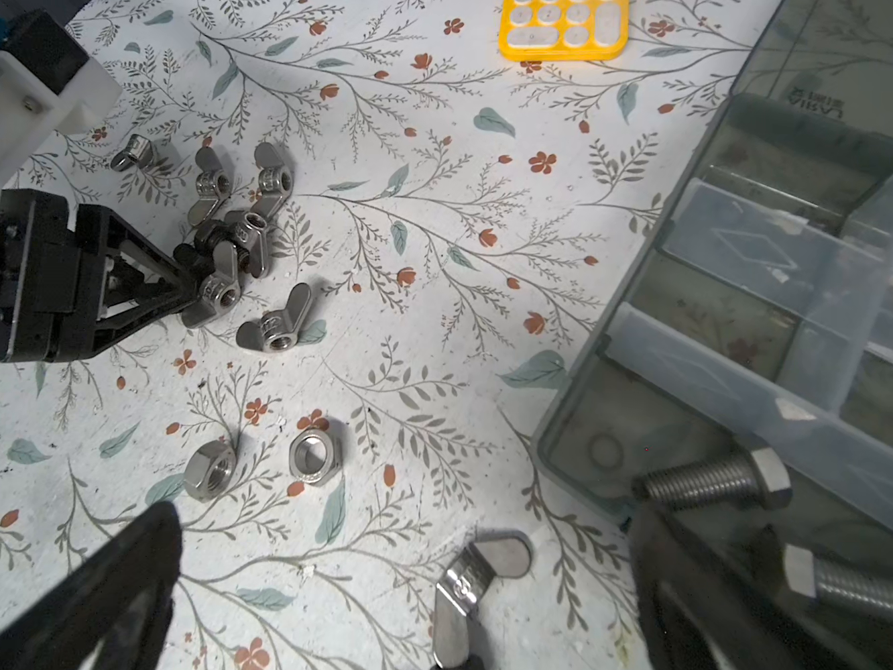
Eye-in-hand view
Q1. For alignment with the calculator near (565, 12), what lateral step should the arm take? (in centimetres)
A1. 11.7cm to the right

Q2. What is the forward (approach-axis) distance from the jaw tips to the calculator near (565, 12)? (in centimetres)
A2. around 29.8cm

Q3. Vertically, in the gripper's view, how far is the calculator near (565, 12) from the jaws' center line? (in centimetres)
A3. 9.5cm up

